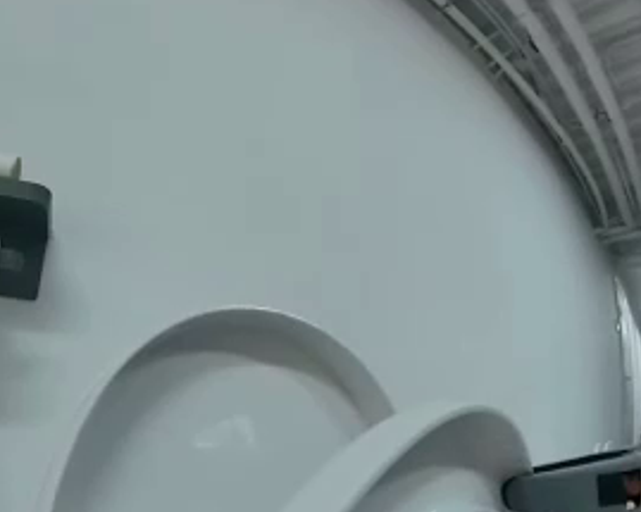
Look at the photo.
- the surface at x=260, y=339 depth from viewpoint (cm): 28.1
- farther from viewpoint the surface at x=48, y=334 vs the surface at x=310, y=167: surface at x=310, y=167
- further back: the surface at x=256, y=51 or the surface at x=506, y=94: surface at x=506, y=94
- further back: the surface at x=322, y=201 or the surface at x=151, y=201: surface at x=322, y=201
- the surface at x=48, y=334 / the surface at x=151, y=201 distance (cm): 22.2
